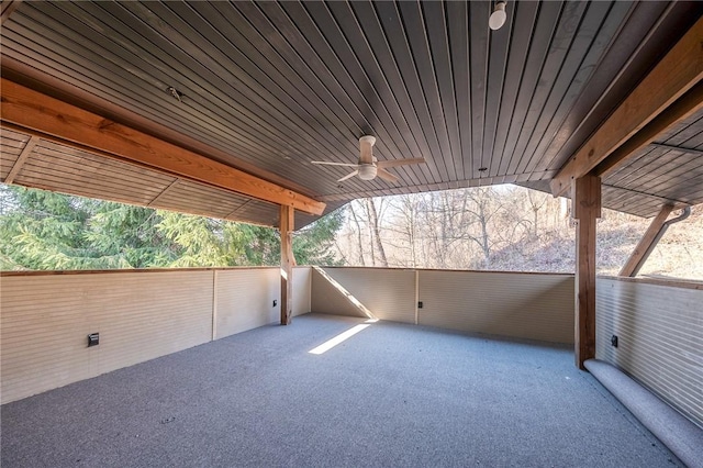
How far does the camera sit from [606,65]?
1785mm

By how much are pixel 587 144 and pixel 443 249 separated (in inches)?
283

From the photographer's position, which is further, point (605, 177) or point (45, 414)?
point (605, 177)

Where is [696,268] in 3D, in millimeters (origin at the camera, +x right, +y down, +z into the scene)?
(7218, 723, 5848)

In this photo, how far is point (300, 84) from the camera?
207 centimetres

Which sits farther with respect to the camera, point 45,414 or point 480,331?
point 480,331

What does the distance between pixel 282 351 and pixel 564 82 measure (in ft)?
13.0

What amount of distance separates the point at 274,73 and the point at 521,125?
7.46 ft

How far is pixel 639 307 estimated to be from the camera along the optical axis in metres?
2.64

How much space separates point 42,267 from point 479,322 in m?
9.66

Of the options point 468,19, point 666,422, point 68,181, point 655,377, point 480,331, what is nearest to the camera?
point 468,19

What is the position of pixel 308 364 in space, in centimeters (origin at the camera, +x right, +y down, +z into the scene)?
(-50, 151, 326)

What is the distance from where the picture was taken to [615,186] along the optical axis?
4.02m

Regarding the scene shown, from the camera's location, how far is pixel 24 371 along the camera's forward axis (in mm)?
2445

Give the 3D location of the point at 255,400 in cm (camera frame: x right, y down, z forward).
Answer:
(-83, 144, 242)

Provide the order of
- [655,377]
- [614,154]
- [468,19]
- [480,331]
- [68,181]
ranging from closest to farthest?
[468,19], [655,377], [614,154], [68,181], [480,331]

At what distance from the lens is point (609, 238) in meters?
8.23

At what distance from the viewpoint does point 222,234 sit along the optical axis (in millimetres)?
8062

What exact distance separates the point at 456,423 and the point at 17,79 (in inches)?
162

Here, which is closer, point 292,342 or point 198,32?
point 198,32

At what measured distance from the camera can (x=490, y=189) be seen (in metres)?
9.53

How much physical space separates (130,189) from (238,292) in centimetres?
218

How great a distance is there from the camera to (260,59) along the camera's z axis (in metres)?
1.81
